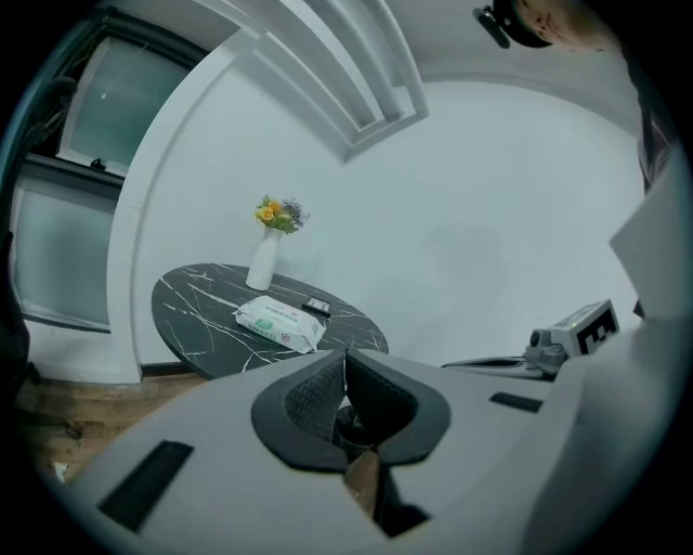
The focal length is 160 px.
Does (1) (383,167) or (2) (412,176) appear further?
(1) (383,167)

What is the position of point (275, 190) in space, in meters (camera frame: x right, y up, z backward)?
(-0.377, 0.454, -0.787)

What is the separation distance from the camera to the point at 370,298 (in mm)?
826

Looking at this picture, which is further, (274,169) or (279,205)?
(274,169)

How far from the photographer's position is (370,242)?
873mm

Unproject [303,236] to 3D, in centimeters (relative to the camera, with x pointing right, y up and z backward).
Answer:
(-27.5, 24.7, -104.5)

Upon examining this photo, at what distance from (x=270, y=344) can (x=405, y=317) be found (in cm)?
59.6

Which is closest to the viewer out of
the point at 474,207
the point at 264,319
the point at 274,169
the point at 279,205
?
the point at 264,319

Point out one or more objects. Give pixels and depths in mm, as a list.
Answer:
- pack [279,324]: 322 mm

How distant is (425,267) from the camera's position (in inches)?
27.50

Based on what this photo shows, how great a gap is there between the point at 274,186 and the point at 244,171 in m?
0.18

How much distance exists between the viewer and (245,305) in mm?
342

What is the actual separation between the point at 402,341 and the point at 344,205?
86.6 centimetres

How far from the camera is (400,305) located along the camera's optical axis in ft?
2.42

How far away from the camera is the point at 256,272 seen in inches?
22.18

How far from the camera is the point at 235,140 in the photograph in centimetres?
53.0

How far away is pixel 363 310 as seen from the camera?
84.0 centimetres

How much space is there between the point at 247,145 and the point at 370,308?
100.8 cm
